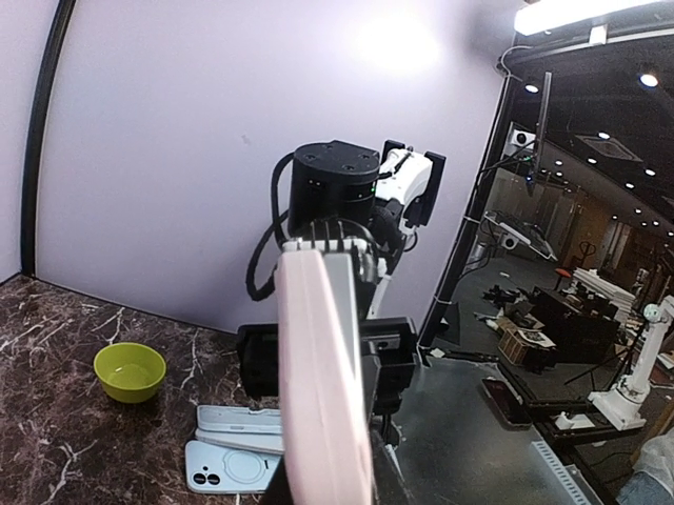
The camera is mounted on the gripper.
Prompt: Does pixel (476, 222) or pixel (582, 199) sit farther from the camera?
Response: Pixel (582, 199).

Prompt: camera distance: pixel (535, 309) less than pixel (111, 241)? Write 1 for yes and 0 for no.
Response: 0

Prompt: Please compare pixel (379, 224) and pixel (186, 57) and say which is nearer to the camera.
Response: Pixel (379, 224).

